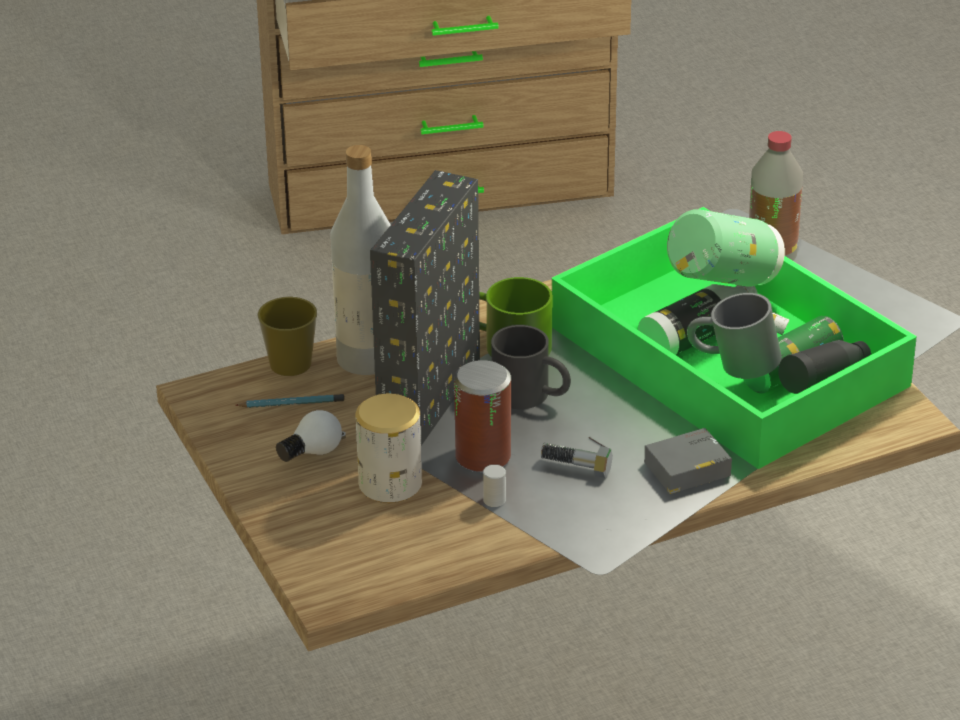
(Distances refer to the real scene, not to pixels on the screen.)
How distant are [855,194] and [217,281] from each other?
1178 mm

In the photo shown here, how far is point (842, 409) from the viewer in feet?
10.241

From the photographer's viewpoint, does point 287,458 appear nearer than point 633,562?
Yes

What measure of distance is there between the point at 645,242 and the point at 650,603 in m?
0.717

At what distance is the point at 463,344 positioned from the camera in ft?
10.395

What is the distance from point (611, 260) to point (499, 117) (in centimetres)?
132.5

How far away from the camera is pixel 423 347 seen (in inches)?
119.57

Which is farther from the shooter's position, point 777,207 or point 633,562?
point 633,562

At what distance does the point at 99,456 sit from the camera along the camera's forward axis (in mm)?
4138

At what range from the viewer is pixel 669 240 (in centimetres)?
320.6

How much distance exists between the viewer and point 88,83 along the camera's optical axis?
201.07 inches

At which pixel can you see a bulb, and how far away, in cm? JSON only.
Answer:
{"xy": [311, 436], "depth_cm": 306.2}

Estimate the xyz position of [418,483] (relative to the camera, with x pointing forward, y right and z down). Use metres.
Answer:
(3.026, -0.072, 0.144)

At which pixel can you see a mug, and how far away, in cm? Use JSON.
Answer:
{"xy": [742, 335], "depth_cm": 308.3}

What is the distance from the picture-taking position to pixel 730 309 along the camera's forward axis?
10.308ft

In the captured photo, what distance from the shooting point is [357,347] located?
320.3cm

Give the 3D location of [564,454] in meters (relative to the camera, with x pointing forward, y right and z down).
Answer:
(3.057, 0.100, 0.111)

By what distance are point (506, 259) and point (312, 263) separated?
0.343m
